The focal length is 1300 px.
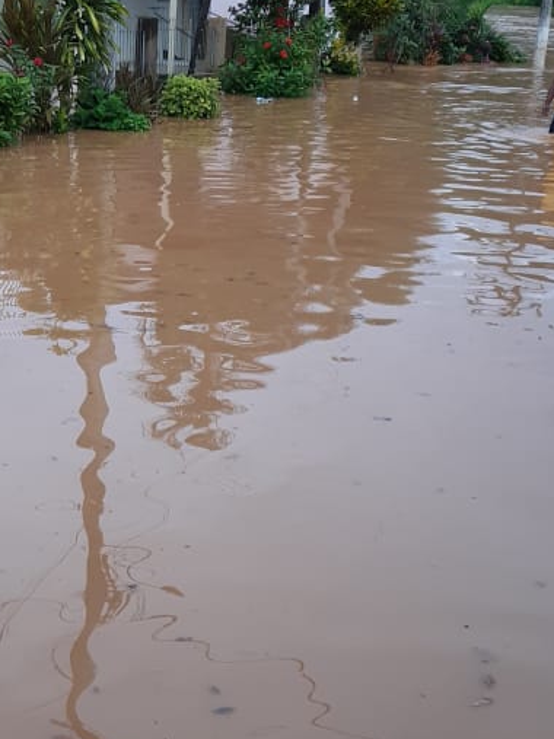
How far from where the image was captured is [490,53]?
3815cm

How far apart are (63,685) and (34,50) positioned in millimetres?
13363

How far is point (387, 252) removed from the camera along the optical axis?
398 inches

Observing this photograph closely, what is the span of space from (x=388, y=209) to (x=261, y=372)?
18.7 feet

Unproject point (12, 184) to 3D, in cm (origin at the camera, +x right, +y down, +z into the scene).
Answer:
(-250, -174, 1222)

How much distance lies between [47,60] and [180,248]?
7310 mm

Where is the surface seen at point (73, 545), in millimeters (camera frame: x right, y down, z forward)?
(-734, 637, 4625)

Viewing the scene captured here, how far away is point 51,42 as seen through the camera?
16017 millimetres

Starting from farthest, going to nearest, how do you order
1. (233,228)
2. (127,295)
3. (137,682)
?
(233,228) > (127,295) > (137,682)

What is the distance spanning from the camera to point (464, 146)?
57.6ft

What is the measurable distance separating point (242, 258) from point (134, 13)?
14366mm

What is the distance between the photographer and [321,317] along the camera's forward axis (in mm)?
7999

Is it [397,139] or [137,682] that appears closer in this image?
[137,682]

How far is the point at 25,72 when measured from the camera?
15.6 metres

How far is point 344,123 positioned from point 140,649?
16519mm

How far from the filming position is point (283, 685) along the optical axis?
150 inches

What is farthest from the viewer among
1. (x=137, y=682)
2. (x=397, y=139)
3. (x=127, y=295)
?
(x=397, y=139)

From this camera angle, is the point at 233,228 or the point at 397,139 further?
the point at 397,139

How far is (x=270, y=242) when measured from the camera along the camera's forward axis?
33.0 feet

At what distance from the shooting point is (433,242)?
10634 mm

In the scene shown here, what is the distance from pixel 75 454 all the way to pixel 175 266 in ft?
12.3

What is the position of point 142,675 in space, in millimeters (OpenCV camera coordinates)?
(-402, 914, 3814)
